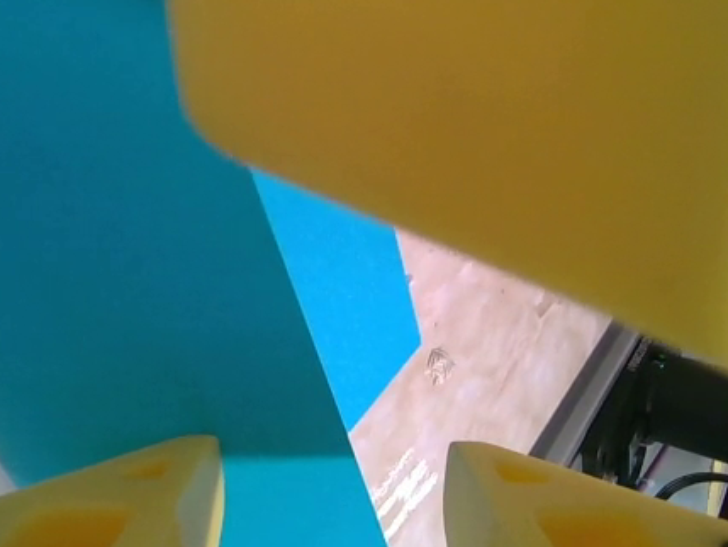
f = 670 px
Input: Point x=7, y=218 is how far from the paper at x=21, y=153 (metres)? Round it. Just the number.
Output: 0.01
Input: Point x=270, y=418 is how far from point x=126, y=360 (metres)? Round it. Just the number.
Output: 0.02
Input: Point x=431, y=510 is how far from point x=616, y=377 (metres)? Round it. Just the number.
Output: 0.22
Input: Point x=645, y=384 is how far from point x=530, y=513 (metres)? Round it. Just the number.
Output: 0.44
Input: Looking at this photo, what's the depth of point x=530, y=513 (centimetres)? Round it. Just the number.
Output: 7
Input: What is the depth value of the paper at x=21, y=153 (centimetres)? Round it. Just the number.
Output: 8
